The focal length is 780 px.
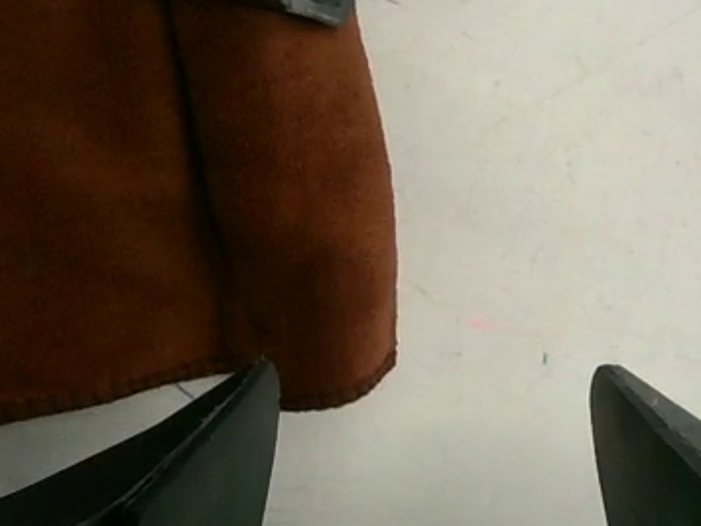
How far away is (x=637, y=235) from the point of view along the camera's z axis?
0.317 metres

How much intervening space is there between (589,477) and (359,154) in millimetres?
178

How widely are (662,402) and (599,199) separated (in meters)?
0.202

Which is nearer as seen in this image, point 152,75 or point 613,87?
point 152,75

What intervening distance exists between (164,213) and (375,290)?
5.9cm

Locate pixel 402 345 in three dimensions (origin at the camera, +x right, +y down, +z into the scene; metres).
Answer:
(0.018, 0.028, 0.260)

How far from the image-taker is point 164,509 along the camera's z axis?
91mm

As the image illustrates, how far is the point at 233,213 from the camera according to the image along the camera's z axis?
0.652 ft

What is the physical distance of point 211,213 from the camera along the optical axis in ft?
0.691

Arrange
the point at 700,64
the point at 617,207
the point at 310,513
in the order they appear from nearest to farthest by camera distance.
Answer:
1. the point at 310,513
2. the point at 617,207
3. the point at 700,64

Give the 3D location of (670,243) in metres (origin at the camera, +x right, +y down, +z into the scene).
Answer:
(0.140, -0.009, 0.327)

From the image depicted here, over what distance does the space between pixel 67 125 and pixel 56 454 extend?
8.4 centimetres

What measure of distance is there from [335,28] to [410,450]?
13.8cm

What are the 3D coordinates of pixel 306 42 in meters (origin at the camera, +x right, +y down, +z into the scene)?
(-0.010, -0.054, 0.195)

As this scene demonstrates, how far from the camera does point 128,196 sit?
206mm

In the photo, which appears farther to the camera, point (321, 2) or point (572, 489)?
point (572, 489)

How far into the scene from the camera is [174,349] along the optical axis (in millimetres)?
209

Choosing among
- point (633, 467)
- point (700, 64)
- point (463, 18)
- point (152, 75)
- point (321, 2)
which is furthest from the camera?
point (700, 64)

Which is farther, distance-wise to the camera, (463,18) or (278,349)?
(463,18)

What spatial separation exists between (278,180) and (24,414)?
0.082m

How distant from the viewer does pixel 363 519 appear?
25.1 centimetres

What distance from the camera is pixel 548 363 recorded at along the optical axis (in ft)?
0.954

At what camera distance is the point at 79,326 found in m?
0.197
